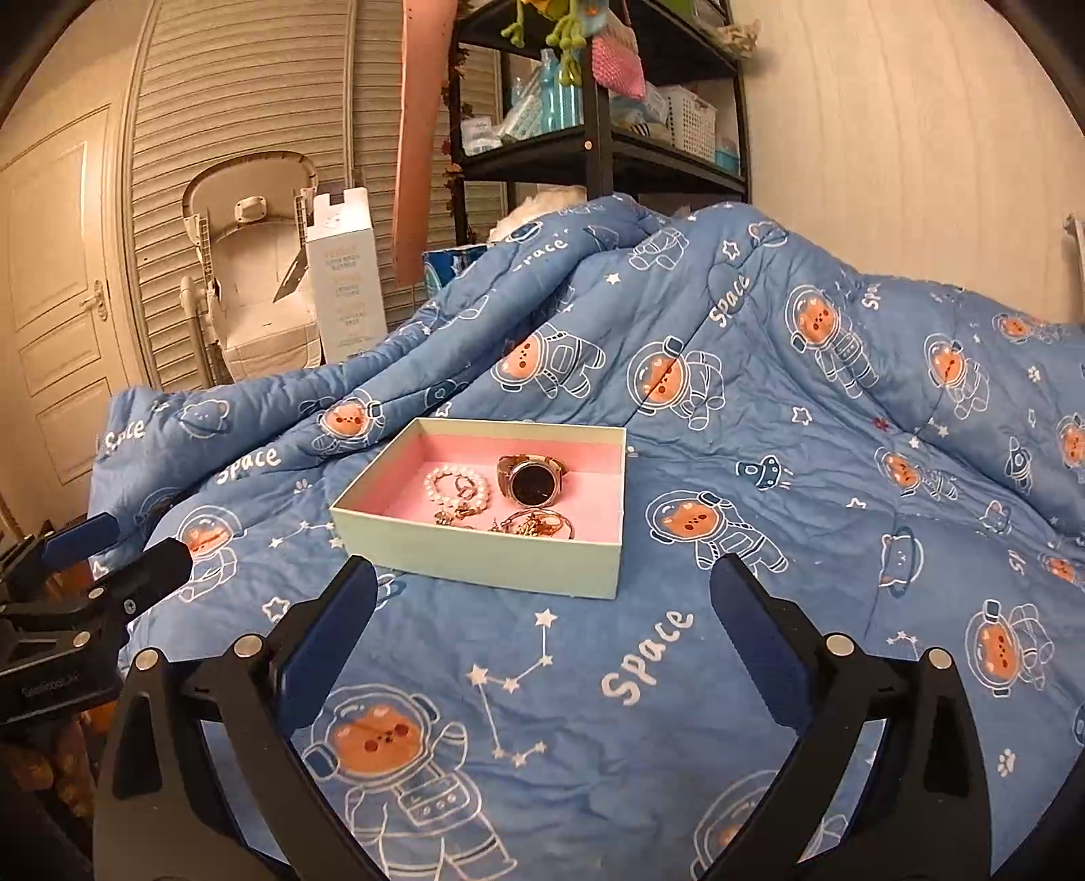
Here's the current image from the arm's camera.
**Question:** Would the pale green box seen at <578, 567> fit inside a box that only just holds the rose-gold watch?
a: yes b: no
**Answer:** b: no

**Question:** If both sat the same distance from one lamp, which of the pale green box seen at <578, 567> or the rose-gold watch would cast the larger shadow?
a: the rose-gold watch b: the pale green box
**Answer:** b: the pale green box

